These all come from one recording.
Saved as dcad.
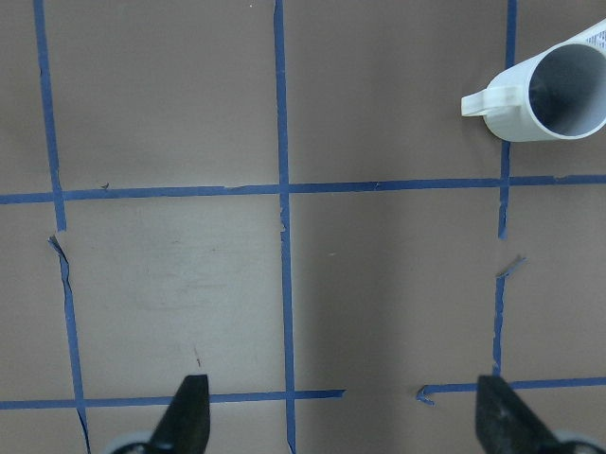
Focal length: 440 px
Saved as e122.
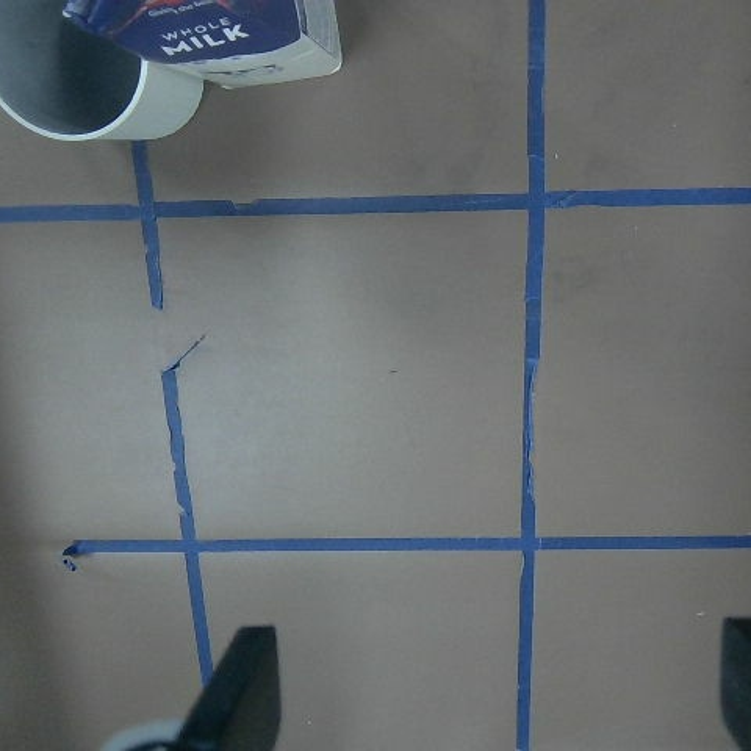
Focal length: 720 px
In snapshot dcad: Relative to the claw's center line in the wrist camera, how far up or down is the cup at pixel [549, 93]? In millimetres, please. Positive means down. -167
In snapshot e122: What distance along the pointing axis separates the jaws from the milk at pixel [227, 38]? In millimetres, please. 159
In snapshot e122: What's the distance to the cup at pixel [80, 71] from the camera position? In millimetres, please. 421
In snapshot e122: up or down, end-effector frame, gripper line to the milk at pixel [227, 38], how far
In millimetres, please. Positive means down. -185
